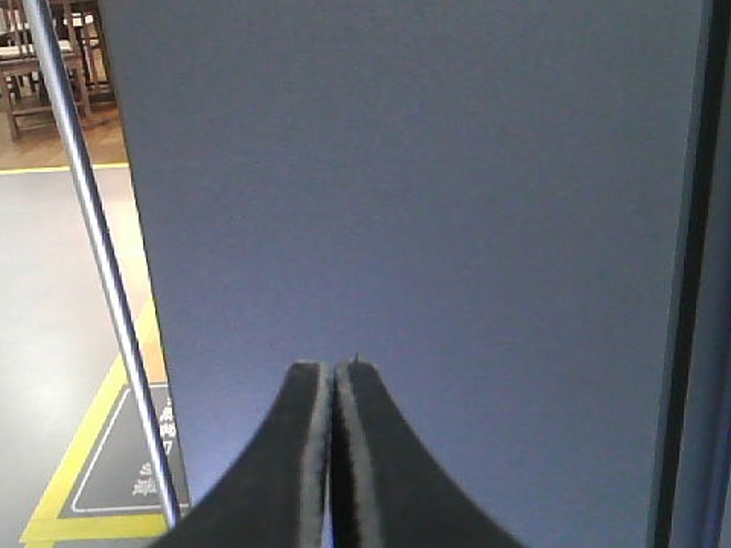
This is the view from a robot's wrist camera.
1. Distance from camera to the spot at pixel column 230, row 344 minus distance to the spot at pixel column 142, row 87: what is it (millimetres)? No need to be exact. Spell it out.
eighty-two millimetres
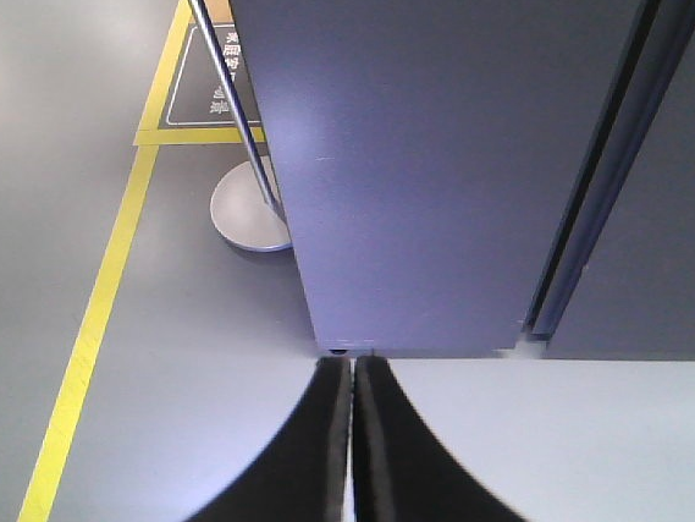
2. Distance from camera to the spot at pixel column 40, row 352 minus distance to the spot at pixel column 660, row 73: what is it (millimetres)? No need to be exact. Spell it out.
six hundred thirty-six millimetres
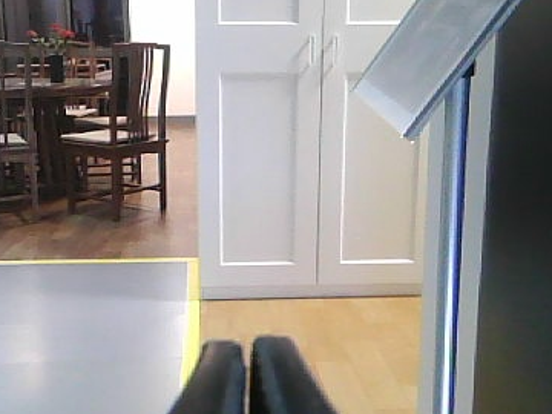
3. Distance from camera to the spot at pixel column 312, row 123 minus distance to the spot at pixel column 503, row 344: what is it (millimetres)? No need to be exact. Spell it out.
one thousand seven hundred twenty-six millimetres
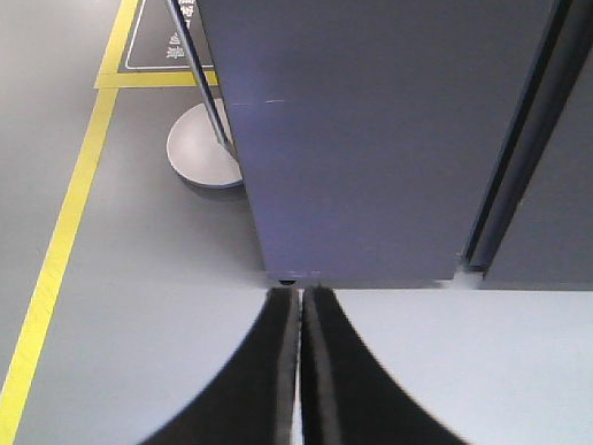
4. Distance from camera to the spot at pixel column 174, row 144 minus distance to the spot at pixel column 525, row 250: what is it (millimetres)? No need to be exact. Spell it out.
three hundred seventy-one millimetres
